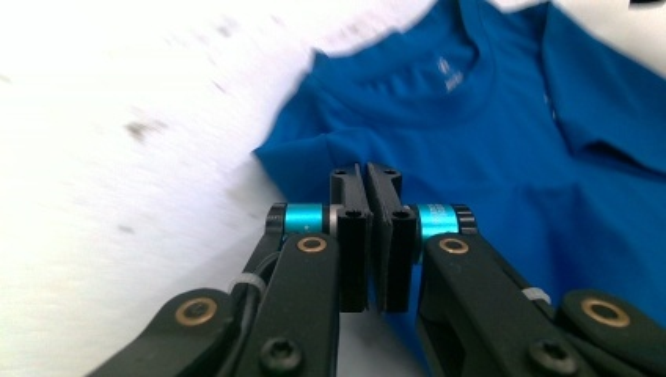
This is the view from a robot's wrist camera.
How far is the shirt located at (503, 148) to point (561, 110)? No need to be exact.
about 0.06 metres
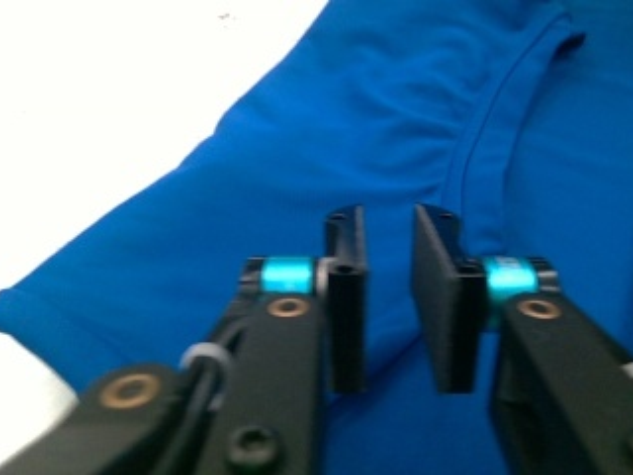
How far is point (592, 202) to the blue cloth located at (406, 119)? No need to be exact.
about 0.08 metres
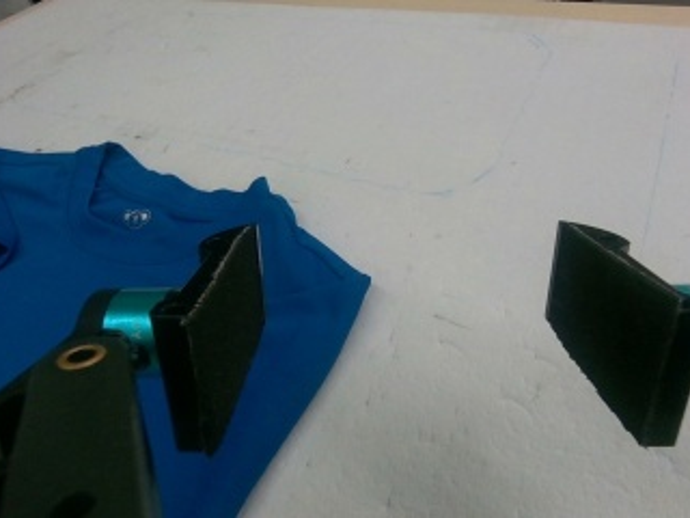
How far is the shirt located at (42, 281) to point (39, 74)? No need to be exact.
about 0.29 metres
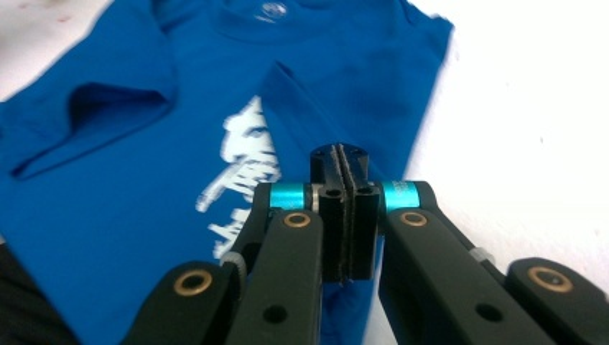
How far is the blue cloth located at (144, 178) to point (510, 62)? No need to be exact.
about 0.20 metres
